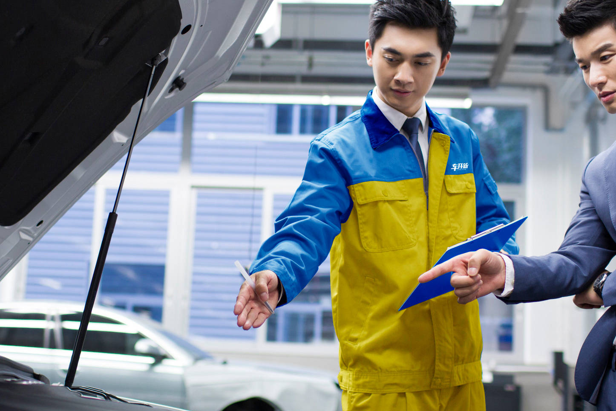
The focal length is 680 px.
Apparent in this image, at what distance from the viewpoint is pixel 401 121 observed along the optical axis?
5.94 ft

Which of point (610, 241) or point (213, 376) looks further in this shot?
point (213, 376)

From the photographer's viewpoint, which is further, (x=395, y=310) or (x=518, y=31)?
(x=518, y=31)

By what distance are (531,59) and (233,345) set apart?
453 cm

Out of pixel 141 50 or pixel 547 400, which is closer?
pixel 141 50

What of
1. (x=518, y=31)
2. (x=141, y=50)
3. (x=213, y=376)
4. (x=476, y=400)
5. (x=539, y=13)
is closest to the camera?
(x=141, y=50)

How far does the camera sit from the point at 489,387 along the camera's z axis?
5.96m

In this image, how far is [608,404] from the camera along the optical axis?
148 centimetres

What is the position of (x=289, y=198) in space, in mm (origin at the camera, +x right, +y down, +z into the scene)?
(-229, -80, 8074)

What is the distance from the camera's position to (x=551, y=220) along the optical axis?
24.7 feet

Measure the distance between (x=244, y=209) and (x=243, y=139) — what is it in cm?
84

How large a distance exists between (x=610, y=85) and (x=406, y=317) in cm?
69

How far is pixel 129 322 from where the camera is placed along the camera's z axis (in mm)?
5228

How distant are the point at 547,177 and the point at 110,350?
199 inches

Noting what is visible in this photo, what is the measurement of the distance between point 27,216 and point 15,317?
4013mm

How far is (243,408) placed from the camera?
16.6 feet

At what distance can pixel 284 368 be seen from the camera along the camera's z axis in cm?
529

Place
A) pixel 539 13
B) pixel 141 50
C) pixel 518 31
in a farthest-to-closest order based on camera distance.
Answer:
1. pixel 539 13
2. pixel 518 31
3. pixel 141 50

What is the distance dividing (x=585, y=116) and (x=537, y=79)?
4.51ft

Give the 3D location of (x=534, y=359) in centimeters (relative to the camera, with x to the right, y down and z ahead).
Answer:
(238, 163, 726)

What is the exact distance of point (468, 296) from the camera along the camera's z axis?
1575 mm

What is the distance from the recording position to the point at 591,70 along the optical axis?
1.55m

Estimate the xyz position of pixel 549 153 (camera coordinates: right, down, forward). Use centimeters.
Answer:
(266, -57, 771)
